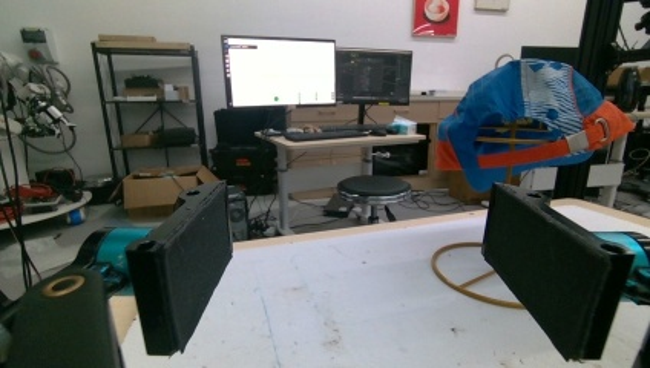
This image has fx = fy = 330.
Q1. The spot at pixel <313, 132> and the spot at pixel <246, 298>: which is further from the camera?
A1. the spot at pixel <313, 132>

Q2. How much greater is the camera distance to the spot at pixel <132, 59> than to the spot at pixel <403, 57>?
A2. 0.79 m

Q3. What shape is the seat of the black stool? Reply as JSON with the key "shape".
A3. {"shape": "round"}

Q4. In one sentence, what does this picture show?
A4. It shows a robot gripper's view of a white table with a blue and orange cap on a stand, in a lab with computer monitors and shelves behind.

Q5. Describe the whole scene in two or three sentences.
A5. Two black gripper jaws reach over a white tabletop in a cluttered workshop or lab, with a blue and orange cap propped on a stand at the right. Behind the table are a desk with two monitors, a black stool, a metal shelf and an open cardboard box. Cables and equipment are scattered around the room.

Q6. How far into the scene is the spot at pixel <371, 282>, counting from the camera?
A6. 0.40 m

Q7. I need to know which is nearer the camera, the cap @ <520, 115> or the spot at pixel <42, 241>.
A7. the cap @ <520, 115>

